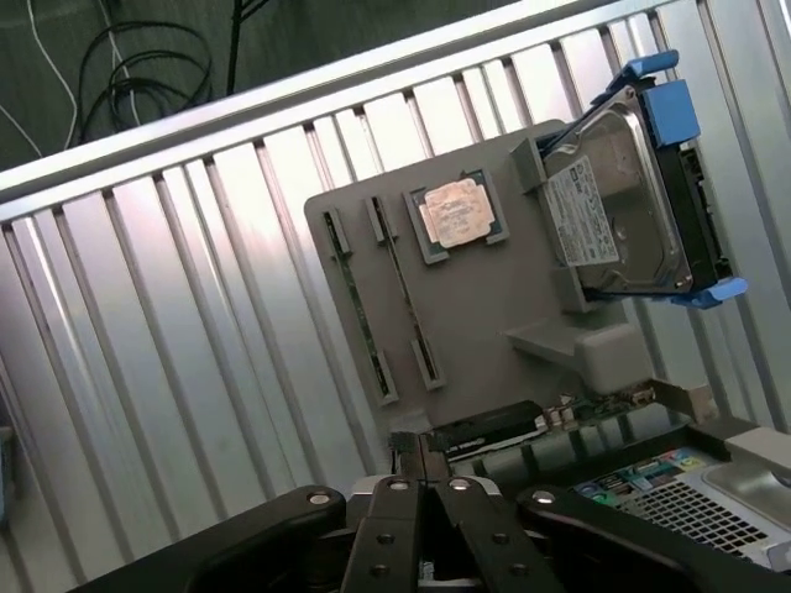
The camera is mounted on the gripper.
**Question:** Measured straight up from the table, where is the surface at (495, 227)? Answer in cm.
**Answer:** 2.0cm.

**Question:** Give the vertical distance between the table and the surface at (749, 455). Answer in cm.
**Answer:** 7.7cm.

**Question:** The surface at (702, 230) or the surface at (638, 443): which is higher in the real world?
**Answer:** The surface at (702, 230).

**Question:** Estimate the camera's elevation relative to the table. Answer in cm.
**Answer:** 37.2cm.

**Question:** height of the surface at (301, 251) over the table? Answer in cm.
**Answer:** 0.0cm.

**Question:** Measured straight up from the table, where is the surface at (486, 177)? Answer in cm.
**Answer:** 2.0cm.

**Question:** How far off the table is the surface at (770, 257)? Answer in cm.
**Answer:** 0.0cm.

